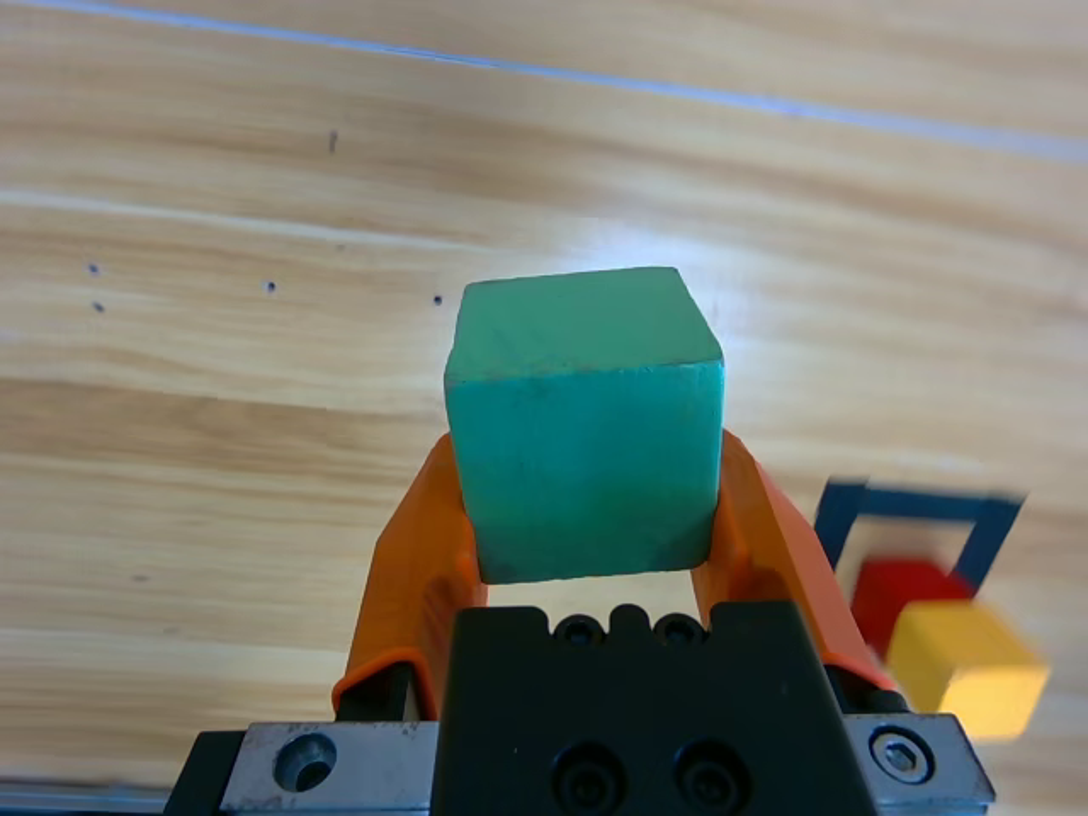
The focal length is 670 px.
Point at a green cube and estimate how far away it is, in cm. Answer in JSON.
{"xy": [587, 427], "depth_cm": 10.0}
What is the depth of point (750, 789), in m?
0.061
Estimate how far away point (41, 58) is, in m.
0.233
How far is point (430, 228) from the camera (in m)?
0.263
